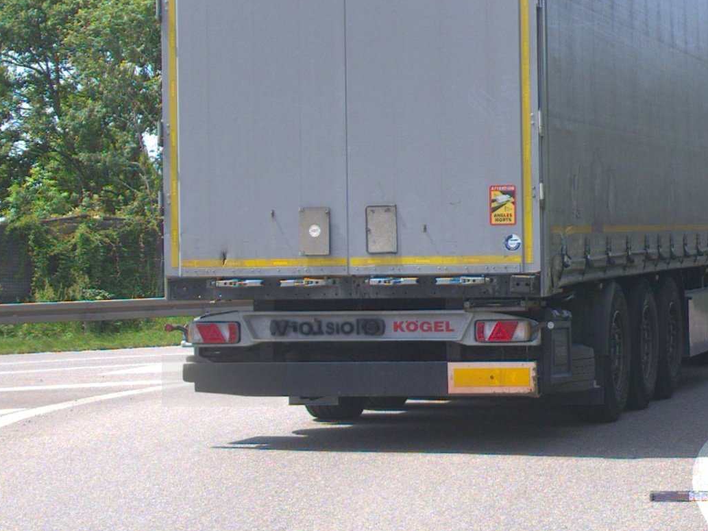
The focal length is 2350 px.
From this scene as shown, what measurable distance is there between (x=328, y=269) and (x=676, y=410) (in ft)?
16.6

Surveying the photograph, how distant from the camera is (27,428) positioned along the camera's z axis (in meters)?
17.6

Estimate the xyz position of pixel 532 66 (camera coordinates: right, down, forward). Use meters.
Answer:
(1.07, -1.19, 14.15)

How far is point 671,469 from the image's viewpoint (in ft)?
46.6

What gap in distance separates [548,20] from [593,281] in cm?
170

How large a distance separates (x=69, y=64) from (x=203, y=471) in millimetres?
37945

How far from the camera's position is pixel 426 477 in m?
13.9

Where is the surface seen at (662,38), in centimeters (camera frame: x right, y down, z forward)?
(240, -176, 1819)

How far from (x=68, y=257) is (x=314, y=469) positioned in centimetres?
2399

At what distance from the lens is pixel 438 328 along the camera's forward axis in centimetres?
1485

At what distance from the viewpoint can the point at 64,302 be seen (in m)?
36.8

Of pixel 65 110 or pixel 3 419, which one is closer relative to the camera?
pixel 3 419

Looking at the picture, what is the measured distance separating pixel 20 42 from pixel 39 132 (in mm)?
3421

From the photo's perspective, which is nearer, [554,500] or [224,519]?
[224,519]

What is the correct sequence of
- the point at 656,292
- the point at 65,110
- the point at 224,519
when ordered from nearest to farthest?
1. the point at 224,519
2. the point at 656,292
3. the point at 65,110

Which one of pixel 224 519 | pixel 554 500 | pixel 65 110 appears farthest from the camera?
pixel 65 110

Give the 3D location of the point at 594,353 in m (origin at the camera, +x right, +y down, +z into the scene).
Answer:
(1.52, 0.55, 14.83)

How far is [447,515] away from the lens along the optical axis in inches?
474

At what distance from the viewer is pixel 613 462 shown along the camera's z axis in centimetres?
1462

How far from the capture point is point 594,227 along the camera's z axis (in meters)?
14.8

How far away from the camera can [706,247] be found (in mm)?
20320

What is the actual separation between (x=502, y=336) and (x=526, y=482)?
1052mm

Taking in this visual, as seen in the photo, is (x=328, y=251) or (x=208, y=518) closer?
(x=208, y=518)
